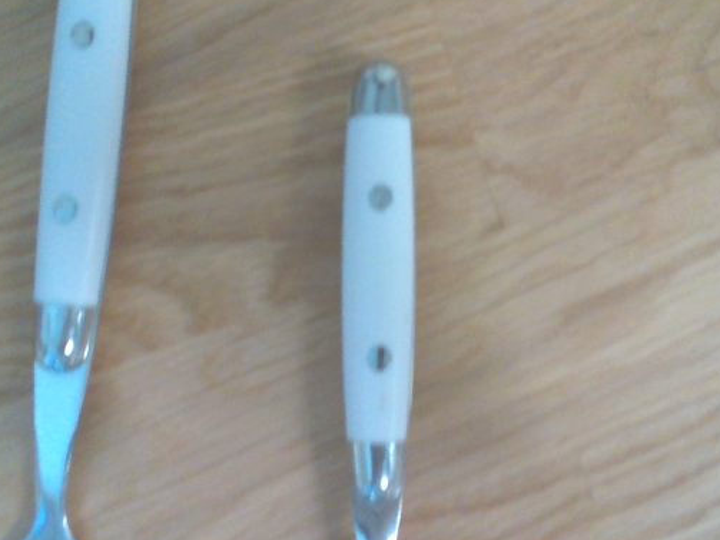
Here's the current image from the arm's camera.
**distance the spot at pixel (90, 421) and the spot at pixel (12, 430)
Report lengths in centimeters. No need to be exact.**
2 cm

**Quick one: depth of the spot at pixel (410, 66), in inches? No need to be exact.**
8 in

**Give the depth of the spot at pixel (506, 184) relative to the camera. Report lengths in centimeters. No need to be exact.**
20 cm

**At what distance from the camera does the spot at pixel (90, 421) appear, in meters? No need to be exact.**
0.20 m

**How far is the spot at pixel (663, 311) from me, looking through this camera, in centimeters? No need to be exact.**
20 cm

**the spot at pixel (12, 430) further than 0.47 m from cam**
No

